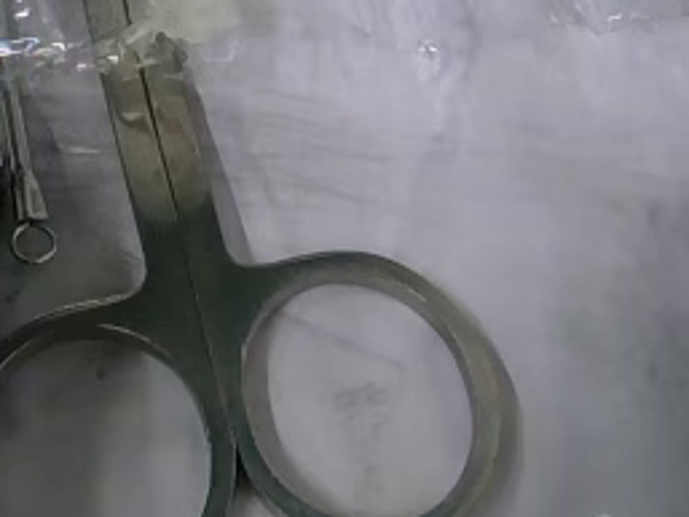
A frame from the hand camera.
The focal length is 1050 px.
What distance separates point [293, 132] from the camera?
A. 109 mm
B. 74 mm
A
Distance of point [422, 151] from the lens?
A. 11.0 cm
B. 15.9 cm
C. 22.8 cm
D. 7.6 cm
A
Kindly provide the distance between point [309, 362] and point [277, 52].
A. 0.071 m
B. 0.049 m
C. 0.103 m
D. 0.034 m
D
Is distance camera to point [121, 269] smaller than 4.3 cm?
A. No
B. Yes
A
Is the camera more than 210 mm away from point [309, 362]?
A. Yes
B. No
B
